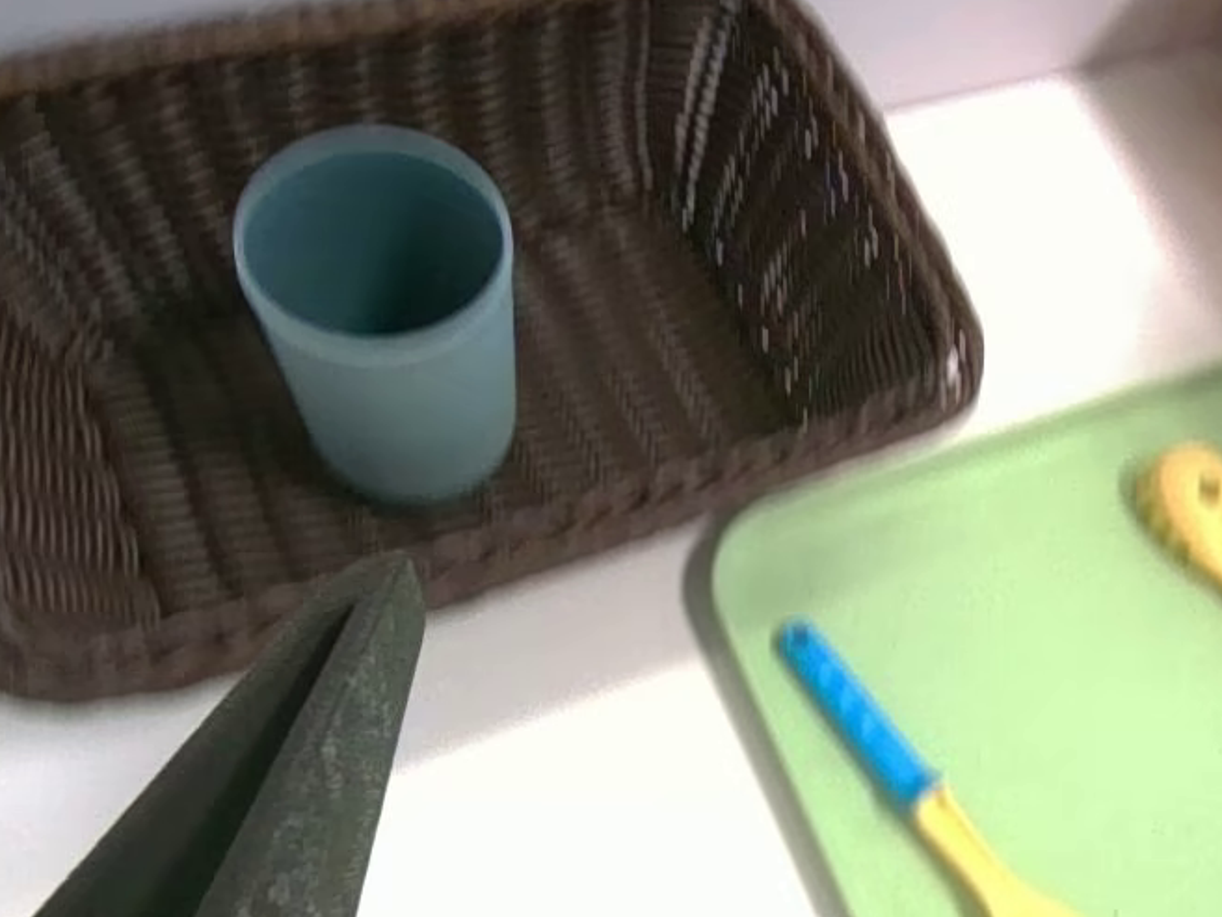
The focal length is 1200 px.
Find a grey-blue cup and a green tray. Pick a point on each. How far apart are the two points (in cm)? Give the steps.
Grey-blue cup: pixel (371, 214), depth ≈ 35.3 cm
Green tray: pixel (1055, 657), depth ≈ 44.2 cm
Difference in the image plane ≈ 25.9 cm
Depth difference = 44.2 − 35.3 = 8.9 cm
Distance = √(difference in the image plane² + depth difference²) = √(25.9² + 8.9²) = 27.4 cm
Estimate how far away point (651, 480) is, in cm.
33.4
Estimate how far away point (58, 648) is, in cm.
29.3
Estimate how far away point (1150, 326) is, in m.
0.514
